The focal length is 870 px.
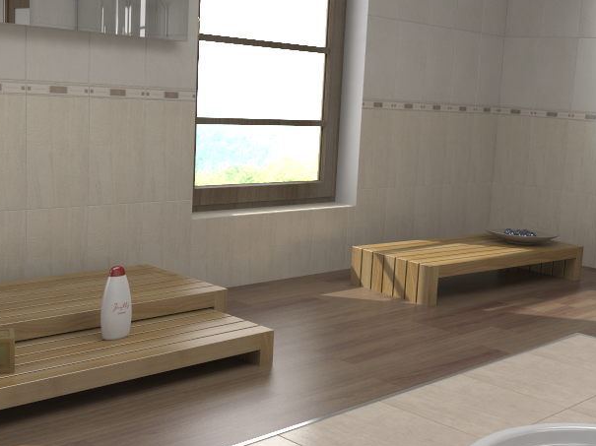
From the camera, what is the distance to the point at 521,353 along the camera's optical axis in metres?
3.83

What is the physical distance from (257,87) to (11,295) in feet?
6.64

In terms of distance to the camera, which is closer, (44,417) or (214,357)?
(44,417)

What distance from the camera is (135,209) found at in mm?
4373

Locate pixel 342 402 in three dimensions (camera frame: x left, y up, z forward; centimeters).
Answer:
(-16, -65, 315)

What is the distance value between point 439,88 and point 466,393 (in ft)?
10.1

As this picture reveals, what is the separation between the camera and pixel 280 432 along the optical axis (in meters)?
2.84

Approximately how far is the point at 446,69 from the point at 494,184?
106cm

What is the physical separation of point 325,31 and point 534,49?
5.69 ft

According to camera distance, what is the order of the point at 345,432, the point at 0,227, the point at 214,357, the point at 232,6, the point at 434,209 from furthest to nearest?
the point at 434,209 → the point at 232,6 → the point at 0,227 → the point at 214,357 → the point at 345,432

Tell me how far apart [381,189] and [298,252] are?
801mm

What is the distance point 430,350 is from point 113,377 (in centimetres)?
144

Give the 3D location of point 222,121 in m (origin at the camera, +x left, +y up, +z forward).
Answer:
(0.42, 0.56, 4.88)

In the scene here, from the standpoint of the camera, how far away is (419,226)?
5.96m

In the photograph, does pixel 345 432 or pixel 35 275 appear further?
pixel 35 275

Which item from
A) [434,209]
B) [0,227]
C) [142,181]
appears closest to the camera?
[0,227]

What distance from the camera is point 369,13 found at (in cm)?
532

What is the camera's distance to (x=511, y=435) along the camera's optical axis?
9.36 ft

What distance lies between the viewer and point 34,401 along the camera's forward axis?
2.86 m

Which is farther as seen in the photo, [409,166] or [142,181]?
[409,166]

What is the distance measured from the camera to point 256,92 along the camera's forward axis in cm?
504

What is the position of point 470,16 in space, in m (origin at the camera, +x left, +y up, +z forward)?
(-1.20, 1.44, 6.02)

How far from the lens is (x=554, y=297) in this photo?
4972mm
